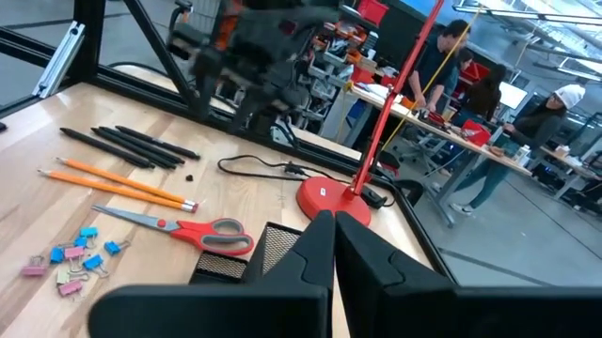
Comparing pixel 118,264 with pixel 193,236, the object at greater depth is pixel 193,236.
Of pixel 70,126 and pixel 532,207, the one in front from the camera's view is pixel 70,126.
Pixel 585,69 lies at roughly 424.7 centimeters from the camera.
